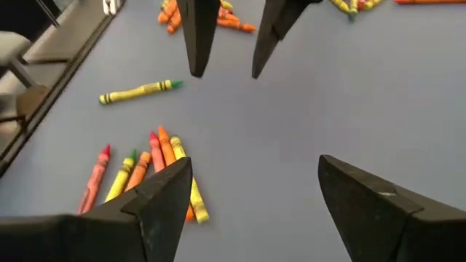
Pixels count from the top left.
Input: Is the strip of image to the left of the orange crayon at (138, 175) narrower than the strip to its right?
Output: Yes
Input: In the camera image, which one lacks the other on its left side: the red crayon at (91, 191) or the yellow-green crayon at (164, 86)?
Output: The red crayon
Input: If a laser pointer held at the yellow-green crayon at (164, 86) put its dot on the red crayon at (91, 191), in which direction across the image was it shining, right or left?
Output: Left
Input: After exchanging the positions of the yellow crayon at (201, 213) and the yellow-green crayon at (164, 86), would the camera see the yellow-green crayon at (164, 86) as the nearer of the two?
Output: Yes
Input: If you slide a sheet of paper down over the printed photo from its top edge, which of the yellow-green crayon at (164, 86) or the red crayon at (91, 191) gets hidden first?
Output: The yellow-green crayon
